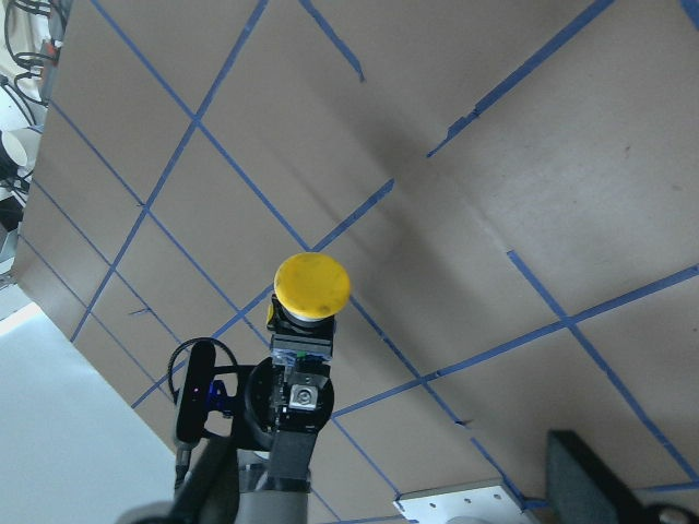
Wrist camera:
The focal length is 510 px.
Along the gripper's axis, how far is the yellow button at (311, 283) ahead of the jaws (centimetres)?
Approx. 30.6 centimetres.
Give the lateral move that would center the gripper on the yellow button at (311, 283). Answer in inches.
2.0 inches to the left.
